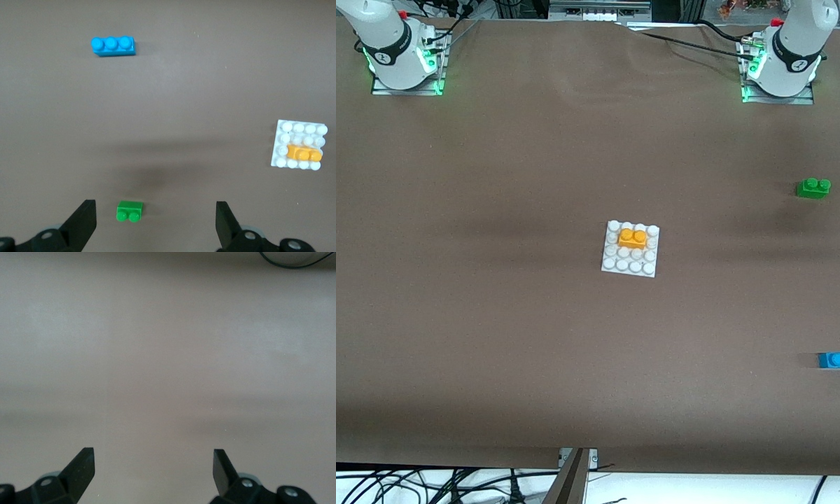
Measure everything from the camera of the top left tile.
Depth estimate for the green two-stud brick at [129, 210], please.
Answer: 520mm.
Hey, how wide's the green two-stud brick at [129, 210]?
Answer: 64mm.
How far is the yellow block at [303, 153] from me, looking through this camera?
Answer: 505mm.
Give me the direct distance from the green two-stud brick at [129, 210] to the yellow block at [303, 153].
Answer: 462mm.
